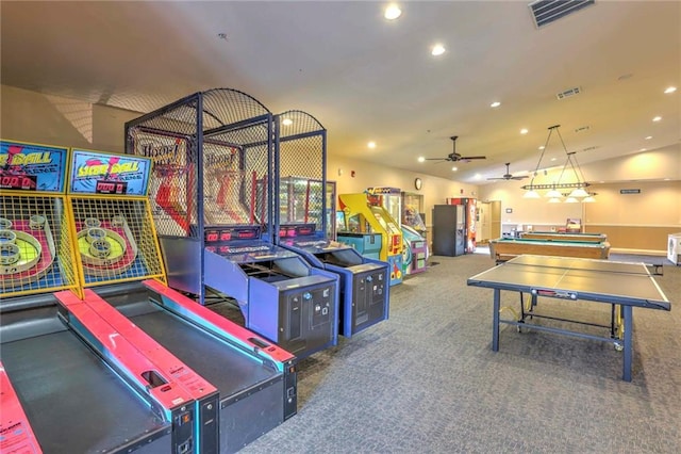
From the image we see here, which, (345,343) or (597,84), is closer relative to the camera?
(345,343)

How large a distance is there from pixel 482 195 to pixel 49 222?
16.0 metres

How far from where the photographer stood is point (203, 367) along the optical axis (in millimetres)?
2117

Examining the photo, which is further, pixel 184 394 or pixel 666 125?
pixel 666 125

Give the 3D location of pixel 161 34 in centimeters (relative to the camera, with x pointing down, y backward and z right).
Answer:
(-160, -277, -149)

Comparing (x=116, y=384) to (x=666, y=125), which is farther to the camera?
(x=666, y=125)

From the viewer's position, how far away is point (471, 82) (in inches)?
176

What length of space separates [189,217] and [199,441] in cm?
203

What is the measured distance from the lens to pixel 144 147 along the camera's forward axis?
3.79m

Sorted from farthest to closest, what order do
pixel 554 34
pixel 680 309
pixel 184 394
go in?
1. pixel 680 309
2. pixel 554 34
3. pixel 184 394

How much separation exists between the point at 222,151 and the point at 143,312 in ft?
6.57

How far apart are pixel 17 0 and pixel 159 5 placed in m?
0.90

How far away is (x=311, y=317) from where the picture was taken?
262 cm

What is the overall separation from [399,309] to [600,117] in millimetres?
6168

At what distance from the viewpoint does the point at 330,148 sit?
7.07 metres

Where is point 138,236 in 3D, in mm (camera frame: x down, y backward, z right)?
(85, -3119, -1888)

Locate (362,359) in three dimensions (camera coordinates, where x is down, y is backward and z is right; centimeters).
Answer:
(125, -315, 21)

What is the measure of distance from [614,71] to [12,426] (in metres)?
6.90

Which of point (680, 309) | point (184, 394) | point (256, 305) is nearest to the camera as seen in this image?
point (184, 394)

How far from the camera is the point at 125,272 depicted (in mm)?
2914

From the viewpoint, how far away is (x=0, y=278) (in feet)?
7.64

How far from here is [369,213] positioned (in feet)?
21.2

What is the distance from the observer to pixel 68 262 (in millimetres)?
2652
